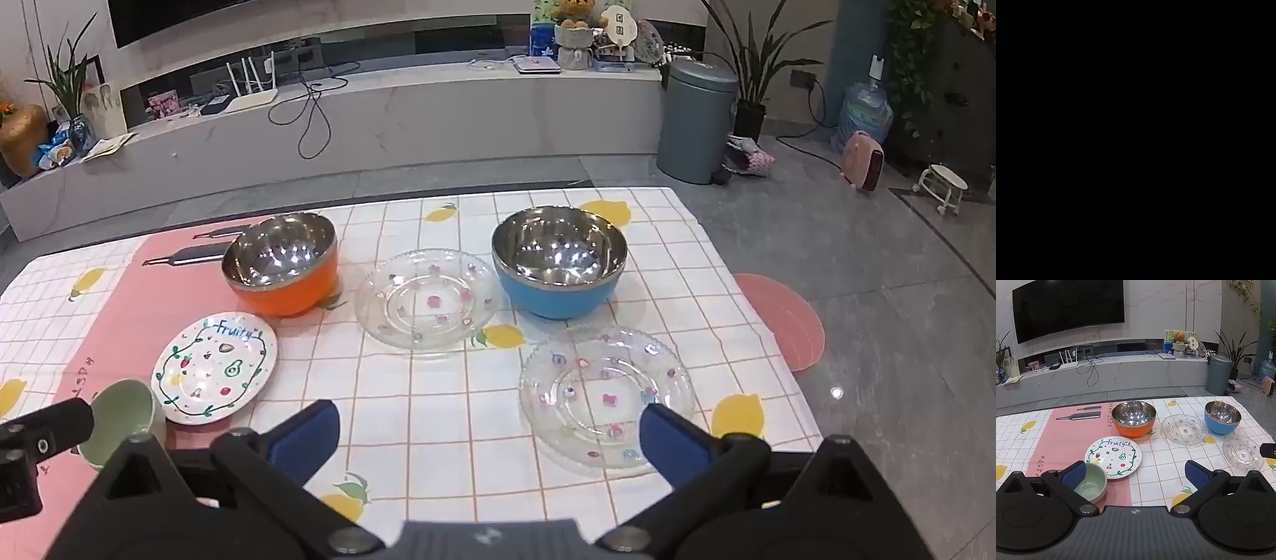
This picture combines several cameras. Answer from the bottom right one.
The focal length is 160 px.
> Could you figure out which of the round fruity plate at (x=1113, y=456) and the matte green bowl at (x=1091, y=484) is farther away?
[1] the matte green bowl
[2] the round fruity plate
2
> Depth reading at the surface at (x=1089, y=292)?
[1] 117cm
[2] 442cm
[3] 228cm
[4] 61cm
1
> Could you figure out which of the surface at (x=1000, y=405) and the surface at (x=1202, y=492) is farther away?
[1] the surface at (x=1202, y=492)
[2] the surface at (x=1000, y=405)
2
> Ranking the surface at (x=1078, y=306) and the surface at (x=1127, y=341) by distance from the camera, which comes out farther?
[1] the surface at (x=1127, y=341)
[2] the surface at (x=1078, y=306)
1
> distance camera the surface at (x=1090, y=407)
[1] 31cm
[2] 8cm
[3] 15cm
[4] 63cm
4
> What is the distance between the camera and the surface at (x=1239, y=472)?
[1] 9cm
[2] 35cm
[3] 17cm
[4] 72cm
2
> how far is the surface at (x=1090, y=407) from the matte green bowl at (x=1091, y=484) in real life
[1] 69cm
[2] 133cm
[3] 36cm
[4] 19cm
3
